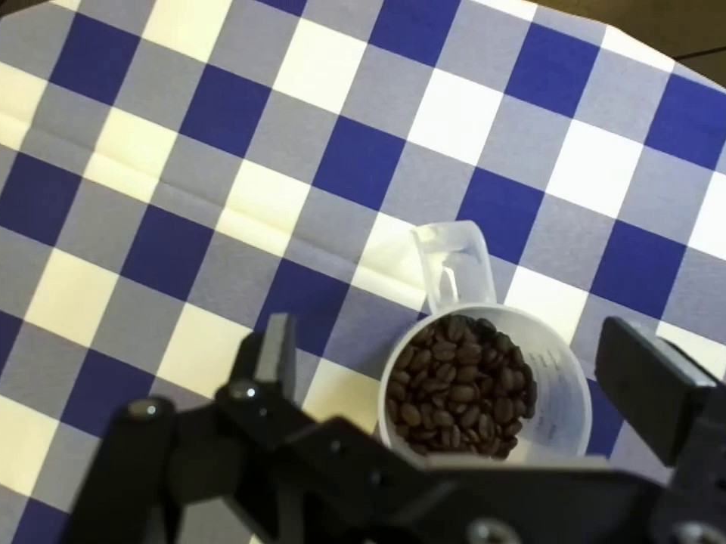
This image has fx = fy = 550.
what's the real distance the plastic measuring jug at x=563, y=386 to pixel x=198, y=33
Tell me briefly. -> Straight-line distance, the plastic measuring jug at x=563, y=386 to pixel x=198, y=33: 27 centimeters.
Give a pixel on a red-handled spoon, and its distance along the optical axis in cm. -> I can't spot any red-handled spoon.
